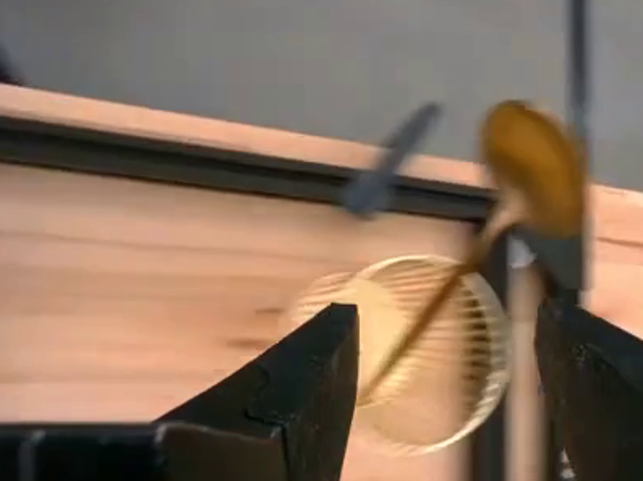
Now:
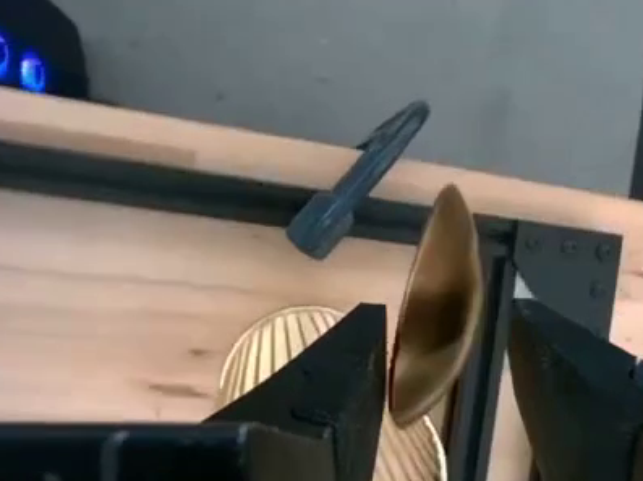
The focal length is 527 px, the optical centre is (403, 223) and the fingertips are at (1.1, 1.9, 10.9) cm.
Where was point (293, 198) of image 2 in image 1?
[337, 177]
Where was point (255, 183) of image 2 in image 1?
[302, 163]
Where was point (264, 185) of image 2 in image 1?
[311, 165]
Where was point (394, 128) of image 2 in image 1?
[418, 121]
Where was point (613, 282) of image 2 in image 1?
[584, 247]
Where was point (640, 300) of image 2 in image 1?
[605, 260]
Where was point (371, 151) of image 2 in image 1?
[403, 140]
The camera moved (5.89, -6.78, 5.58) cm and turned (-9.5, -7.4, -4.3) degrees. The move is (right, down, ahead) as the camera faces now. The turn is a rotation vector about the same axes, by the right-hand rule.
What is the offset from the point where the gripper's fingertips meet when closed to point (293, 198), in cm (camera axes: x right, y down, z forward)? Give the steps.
Same point in image 1: (337, 177)
Lens distortion: small
Without the rotation = (337, 177) rotated by (9.5, 7.4, 4.3) degrees = (412, 85)
Disparity in x = 412 - 293 = 119 px
Pixels from centre = 412 - 403 = 9 px
Depth = (focal length * move right - pixels from centre * move ahead) / disparity = (527 * 5.89 - 9 * 5.58) / 119 = (3104.03 - 50.22) / 119 = 3053.81 / 119 = 25.7 cm
Right of the camera = (x - centre x) * depth / focal length = (293 - 403) * 25.7 / 527 = -5.4 cm
Down from the camera = (y - centre y) * depth / focal length = (198 - 223) * 25.7 / 527 = -1.2 cm
From the fingertips = (right, down, depth) - fingertips = (-5.4, -1.2, 25.7) - (1.1, 1.9, 10.9) = (-6.5, -3.1, 14.8) cm
Would closing now pinch that exact spot? no
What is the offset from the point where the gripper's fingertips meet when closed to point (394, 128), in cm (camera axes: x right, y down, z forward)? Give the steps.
Same point in image 1: (418, 121)
Lens distortion: small
Without the rotation = (418, 121) rotated by (9.5, 7.4, 4.3) degrees = (501, 29)
Disparity in x = 501 - 394 = 107 px
Pixels from centre = 501 - 403 = 98 px
Depth = (focal length * move right - pixels from centre * move ahead) / disparity = (527 * 5.89 - 98 * 5.58) / 107 = (3104.03 - 546.84) / 107 = 2557.19 / 107 = 23.9 cm
Right of the camera = (x - centre x) * depth / focal length = (394 - 403) * 23.9 / 527 = -0.4 cm
Down from the camera = (y - centre y) * depth / focal length = (128 - 223) * 23.9 / 527 = -4.3 cm
From the fingertips = (right, down, depth) - fingertips = (-0.4, -4.3, 23.9) - (1.1, 1.9, 10.9) = (-1.5, -6.2, 13.0) cm
Would closing now pinch that exact spot? no
